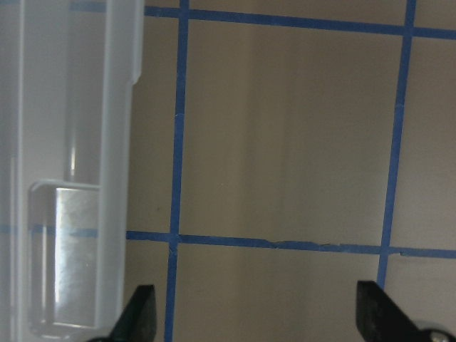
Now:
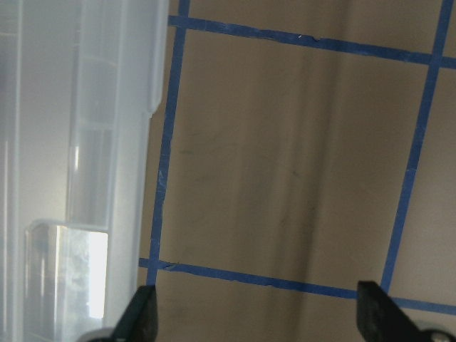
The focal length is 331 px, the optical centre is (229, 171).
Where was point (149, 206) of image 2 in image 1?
out of view
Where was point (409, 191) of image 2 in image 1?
[182, 135]
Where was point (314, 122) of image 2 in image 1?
[86, 79]
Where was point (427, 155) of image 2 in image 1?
[192, 100]
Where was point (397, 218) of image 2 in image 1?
[176, 161]
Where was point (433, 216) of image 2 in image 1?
[208, 156]
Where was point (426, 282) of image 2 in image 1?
[213, 218]
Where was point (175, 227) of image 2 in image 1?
out of view
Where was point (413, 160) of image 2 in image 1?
[181, 106]
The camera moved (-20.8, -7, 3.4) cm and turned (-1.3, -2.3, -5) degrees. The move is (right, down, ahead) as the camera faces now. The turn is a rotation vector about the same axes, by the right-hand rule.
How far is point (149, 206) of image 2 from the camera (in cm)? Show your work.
Same point in image 1: out of view, so can't triangulate
Estimated depth: about 33.4 cm
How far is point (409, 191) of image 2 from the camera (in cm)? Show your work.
Same point in image 1: (182, 135)
Lens distortion: small
With the camera's turn undone = (182, 135) rotated by (1.3, 2.3, 5) degrees = (199, 124)
Disparity in x = 199 - 409 = -210 px
Pixels from centre = 199 - 229 = -30 px
Depth = (focal length * move right - pixels from centre * move ahead) / disparity = (331 * (-20.8) - (-30) * 3.4) / (-210) = (-6884.8 - (-102)) / (-210) = -6782.8 / (-210) = 32.3 cm
